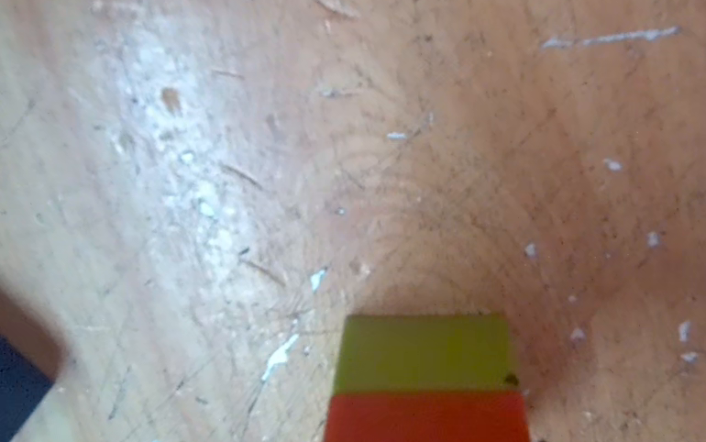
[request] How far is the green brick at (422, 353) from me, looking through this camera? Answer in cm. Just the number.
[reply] 11.0
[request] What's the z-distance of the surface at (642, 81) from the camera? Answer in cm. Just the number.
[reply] 9.6
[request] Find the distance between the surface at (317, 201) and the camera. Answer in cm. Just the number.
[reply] 11.2
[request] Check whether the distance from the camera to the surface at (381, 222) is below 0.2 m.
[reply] yes
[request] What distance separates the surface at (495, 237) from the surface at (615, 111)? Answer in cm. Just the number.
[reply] 3.0
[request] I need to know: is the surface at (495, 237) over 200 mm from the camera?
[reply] no
